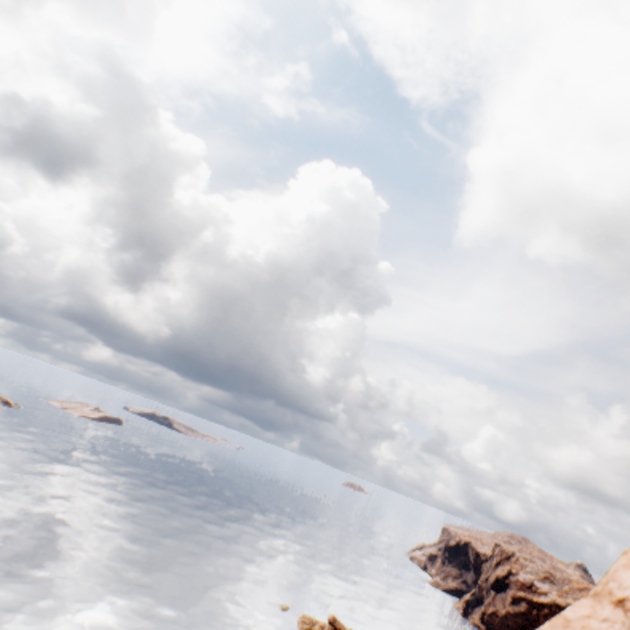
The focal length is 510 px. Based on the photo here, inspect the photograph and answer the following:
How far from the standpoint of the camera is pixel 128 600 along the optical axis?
6085 centimetres

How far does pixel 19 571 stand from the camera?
195 ft

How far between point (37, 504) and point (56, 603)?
32435 mm

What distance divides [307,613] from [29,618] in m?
37.7

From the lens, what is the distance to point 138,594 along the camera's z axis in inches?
2493

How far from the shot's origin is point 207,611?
6472 cm

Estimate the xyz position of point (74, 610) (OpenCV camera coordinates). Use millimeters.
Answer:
(-22429, 28352, 54906)

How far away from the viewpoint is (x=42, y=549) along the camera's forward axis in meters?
67.4

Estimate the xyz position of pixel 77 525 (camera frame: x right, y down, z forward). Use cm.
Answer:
(-3262, 2966, 8007)

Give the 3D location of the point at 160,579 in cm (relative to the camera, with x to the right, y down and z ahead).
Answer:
(-1844, 3317, 6987)

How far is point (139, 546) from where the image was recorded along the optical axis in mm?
79987

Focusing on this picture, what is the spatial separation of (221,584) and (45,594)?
2544 cm

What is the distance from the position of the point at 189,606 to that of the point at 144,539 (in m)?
22.2

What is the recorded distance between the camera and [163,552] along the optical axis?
8092cm

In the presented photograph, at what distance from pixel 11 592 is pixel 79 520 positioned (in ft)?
94.2

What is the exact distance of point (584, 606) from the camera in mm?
42608

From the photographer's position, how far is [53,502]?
86950 mm
